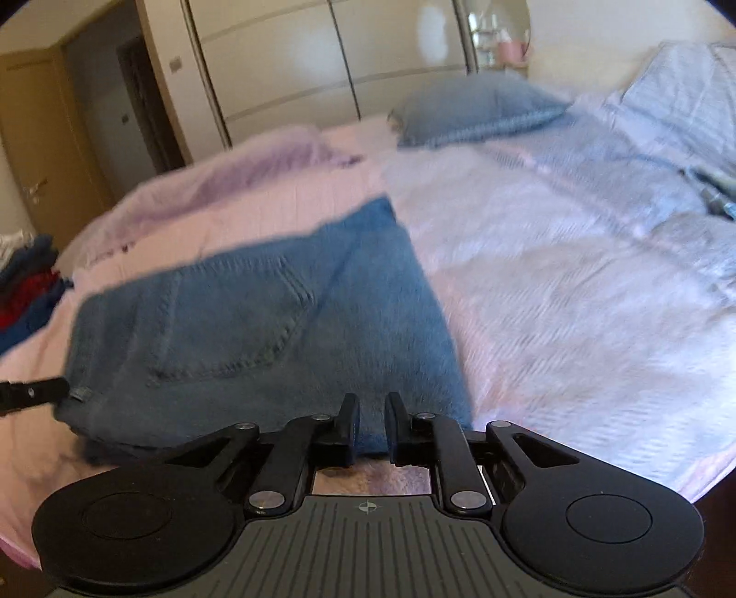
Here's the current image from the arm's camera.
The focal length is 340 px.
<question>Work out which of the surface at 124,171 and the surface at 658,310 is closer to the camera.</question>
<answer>the surface at 658,310</answer>
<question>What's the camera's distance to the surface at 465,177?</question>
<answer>roughly 501mm</answer>
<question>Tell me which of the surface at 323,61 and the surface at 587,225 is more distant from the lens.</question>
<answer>the surface at 323,61</answer>
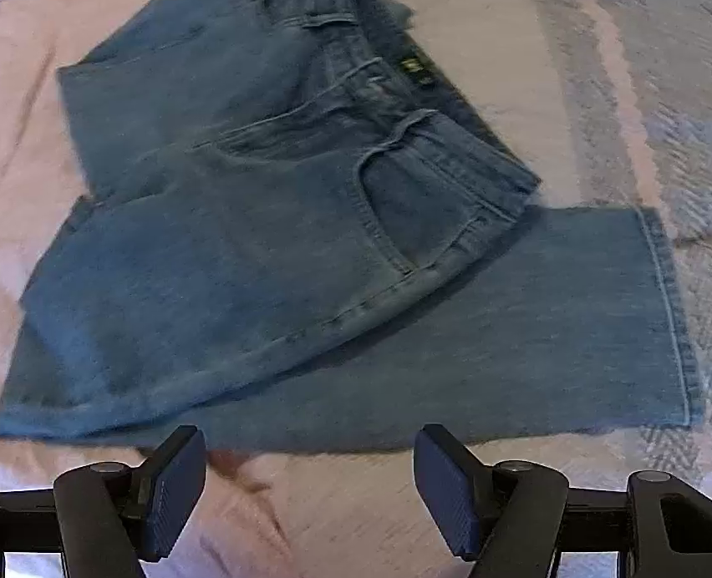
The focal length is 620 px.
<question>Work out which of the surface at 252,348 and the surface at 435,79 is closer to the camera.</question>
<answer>the surface at 252,348</answer>
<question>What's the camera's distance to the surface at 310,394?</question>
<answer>roughly 388mm</answer>
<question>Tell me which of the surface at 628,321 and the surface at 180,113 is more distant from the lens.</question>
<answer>the surface at 180,113</answer>
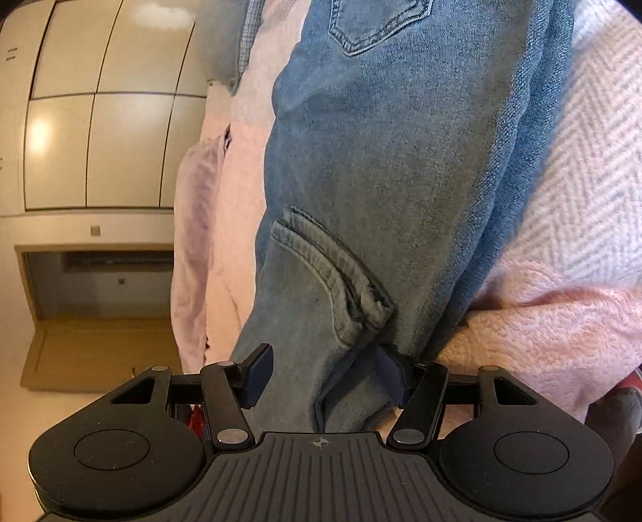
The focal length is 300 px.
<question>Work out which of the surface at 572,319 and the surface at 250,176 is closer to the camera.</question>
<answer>the surface at 572,319</answer>
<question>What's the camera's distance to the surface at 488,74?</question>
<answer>roughly 86mm</answer>
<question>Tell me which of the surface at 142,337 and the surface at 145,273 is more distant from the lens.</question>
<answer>the surface at 145,273</answer>
